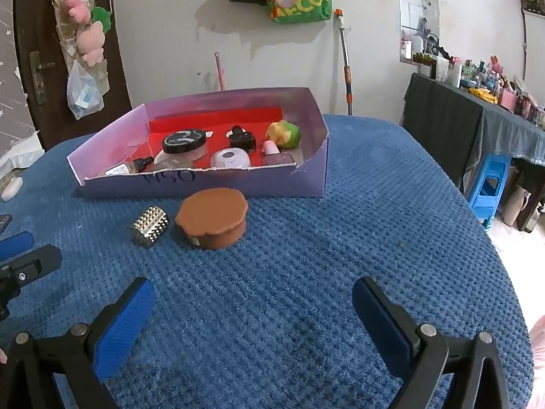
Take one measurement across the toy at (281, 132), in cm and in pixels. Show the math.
Real size ≈ 4.6 cm
Endpoints: (268, 127), (299, 141)
Apparent size = sqrt((299 - 268)^2 + (141 - 127)^2) = 34 px
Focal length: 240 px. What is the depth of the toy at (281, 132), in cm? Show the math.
Depth = focal length * real size / apparent size = 240 * 4.6 / 34 = 32.5 cm
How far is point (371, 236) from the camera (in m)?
0.187
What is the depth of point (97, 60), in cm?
86.3
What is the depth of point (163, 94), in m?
1.348
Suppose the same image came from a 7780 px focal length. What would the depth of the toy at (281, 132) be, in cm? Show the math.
Depth = focal length * real size / apparent size = 7780 * 4.6 / 34 = 1052.6 cm
